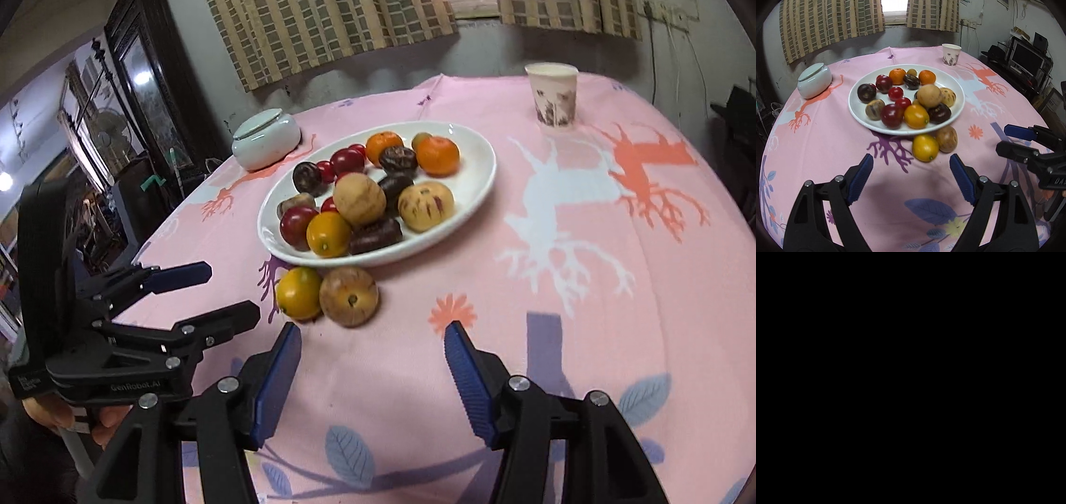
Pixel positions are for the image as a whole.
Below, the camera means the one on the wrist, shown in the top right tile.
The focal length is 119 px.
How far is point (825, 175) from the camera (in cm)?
14.6
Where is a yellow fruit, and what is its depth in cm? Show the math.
Location: (925, 147)
Edges: (912, 143), (938, 153)
Size in pixels = sqrt((938 - 912)**2 + (153 - 143)**2) = 28 px
Real size ~ 3.8 cm
Distance = focal length * real size / size in pixels = 119 * 3.8 / 28 = 16.1 cm
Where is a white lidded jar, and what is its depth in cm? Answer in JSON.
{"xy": [813, 80], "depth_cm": 25.6}
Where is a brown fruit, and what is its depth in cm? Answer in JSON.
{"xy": [946, 138], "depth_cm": 16.8}
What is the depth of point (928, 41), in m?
0.887
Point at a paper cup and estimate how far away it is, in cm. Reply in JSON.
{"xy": [950, 55], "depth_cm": 35.3}
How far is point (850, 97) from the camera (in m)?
0.228
